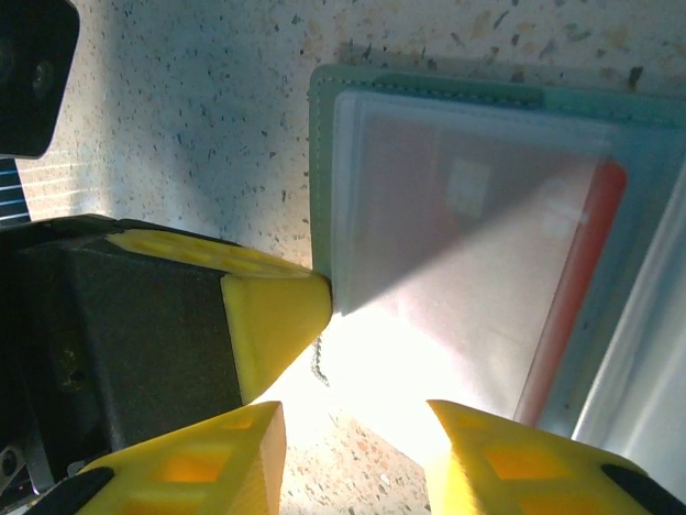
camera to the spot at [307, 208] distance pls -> About 0.14 m
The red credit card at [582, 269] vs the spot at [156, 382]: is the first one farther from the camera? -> Nope
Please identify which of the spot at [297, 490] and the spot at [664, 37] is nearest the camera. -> The spot at [664, 37]
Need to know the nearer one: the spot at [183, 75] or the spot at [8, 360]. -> The spot at [8, 360]
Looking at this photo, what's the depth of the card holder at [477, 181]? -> About 0.08 m
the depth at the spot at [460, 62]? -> About 0.09 m
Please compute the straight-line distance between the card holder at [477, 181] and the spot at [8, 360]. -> About 0.11 m
